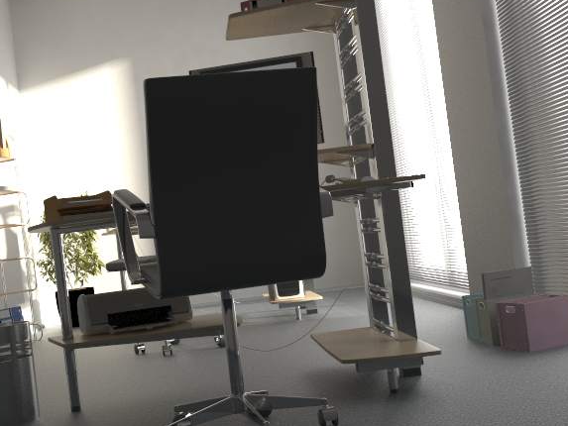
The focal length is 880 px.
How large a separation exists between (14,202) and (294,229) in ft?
16.5

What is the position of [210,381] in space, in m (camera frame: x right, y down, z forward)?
(-0.31, 0.72, 3.71)

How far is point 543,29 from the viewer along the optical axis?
13.1 feet

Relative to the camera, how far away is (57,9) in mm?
7862

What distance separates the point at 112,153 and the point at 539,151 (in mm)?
4585

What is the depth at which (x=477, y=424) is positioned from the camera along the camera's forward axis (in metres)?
2.50

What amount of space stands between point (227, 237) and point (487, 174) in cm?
262

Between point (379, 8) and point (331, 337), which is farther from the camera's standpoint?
point (379, 8)

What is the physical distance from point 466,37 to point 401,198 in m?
2.60

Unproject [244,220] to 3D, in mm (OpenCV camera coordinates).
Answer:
(-111, 21, 2452)

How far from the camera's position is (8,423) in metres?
3.22

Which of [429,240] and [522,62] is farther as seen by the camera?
[429,240]

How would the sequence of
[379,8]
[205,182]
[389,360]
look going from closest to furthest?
[205,182], [389,360], [379,8]

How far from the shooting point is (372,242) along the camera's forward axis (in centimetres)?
382

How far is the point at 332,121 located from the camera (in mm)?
8078

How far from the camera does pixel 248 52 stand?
8024 mm

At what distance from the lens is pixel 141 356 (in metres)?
4.84

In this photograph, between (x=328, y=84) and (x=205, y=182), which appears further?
(x=328, y=84)

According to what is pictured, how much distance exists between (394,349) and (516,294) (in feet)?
3.34

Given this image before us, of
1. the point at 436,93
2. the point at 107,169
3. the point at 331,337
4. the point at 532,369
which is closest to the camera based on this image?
the point at 532,369

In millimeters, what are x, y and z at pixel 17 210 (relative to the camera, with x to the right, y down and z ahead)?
(-2198, -20, 7106)

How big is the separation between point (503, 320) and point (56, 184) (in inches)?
200

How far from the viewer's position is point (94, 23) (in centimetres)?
789
